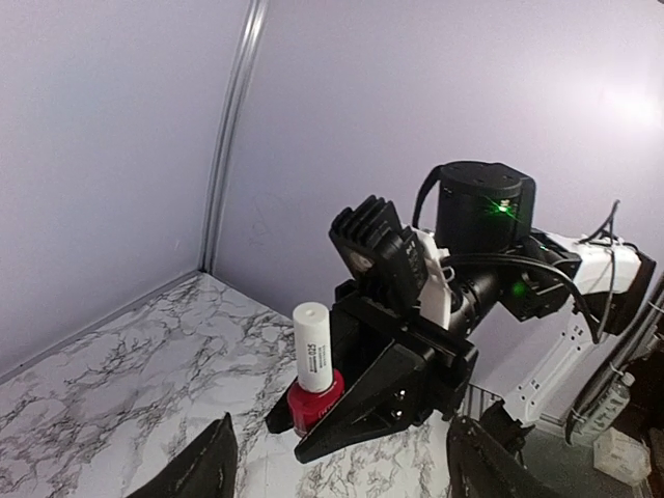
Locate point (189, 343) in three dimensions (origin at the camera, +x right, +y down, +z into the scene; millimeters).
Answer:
(-291, 171, 629)

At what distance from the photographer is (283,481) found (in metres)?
0.434

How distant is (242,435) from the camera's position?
0.487m

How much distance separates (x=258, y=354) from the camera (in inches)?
26.16

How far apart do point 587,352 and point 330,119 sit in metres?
0.622

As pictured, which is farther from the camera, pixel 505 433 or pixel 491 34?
pixel 491 34

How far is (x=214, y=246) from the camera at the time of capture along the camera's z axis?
0.887 metres

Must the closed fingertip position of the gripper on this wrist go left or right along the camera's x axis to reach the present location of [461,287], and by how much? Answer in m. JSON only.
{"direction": "right", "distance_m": 0.084}

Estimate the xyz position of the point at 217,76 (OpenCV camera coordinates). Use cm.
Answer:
(-26.5, -39.3, 66.7)

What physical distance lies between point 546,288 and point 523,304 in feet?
0.075

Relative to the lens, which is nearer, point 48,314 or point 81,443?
point 81,443

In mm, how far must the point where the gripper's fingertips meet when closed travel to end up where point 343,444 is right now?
97

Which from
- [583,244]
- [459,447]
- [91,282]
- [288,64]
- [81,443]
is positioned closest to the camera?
[459,447]

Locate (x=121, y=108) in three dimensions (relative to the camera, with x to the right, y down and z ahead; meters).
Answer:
(-0.374, -0.255, 0.490)

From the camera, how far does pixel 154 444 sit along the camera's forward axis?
16.41 inches

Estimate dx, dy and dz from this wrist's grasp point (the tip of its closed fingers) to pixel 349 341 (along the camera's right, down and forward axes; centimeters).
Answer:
(0.5, -0.3, 10.7)

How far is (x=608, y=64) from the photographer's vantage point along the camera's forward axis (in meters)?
0.440

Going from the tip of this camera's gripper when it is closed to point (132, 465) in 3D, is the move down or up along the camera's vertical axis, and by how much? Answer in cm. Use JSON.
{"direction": "down", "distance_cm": 24.0}

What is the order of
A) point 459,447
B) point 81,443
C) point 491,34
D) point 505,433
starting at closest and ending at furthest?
1. point 459,447
2. point 81,443
3. point 505,433
4. point 491,34

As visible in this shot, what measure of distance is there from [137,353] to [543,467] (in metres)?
0.831

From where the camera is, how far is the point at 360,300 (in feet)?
0.709

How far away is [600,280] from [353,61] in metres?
0.580

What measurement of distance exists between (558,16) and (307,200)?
643 millimetres

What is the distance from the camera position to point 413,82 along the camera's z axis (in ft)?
1.960

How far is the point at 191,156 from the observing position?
2.327ft

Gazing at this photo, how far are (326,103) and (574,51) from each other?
0.502 metres

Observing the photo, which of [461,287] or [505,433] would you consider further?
[505,433]
